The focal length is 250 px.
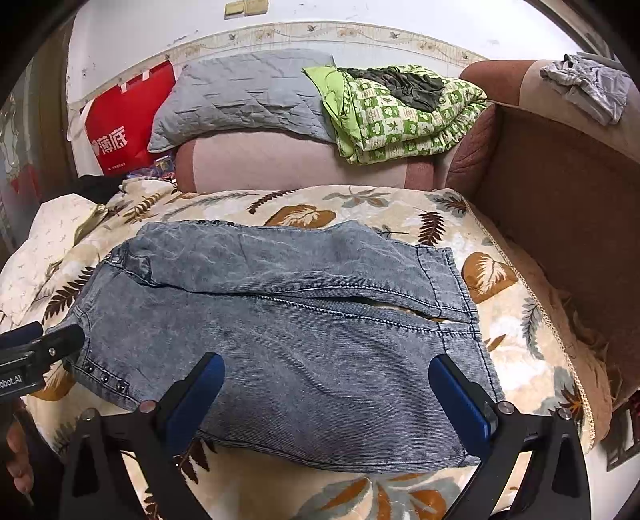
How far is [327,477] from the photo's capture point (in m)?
0.153

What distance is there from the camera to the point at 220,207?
51.0 centimetres

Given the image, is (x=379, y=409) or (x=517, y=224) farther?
(x=517, y=224)

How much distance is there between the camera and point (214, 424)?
0.559ft

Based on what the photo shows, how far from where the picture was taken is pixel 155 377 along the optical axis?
0.649ft

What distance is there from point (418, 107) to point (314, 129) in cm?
27.5

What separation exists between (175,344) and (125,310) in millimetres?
102

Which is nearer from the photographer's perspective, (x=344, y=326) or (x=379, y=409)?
(x=379, y=409)

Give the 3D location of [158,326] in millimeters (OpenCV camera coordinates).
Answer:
(-205, 57, 249)

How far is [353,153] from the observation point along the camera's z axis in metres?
0.551

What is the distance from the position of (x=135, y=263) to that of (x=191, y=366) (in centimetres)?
21.4

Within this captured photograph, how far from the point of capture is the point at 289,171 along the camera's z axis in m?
0.612

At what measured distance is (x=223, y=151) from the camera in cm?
58.3

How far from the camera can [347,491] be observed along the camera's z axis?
144 mm

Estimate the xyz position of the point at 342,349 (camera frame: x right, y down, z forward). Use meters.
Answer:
(0.018, 0.072, 0.250)

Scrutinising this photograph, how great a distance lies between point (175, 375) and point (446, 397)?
24.4 centimetres

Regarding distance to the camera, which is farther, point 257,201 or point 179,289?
point 257,201

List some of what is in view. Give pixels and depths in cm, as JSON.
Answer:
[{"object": "grey pillow", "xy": [244, 96], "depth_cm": 49.1}, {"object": "green checked quilt", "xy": [399, 116], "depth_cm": 46.7}]
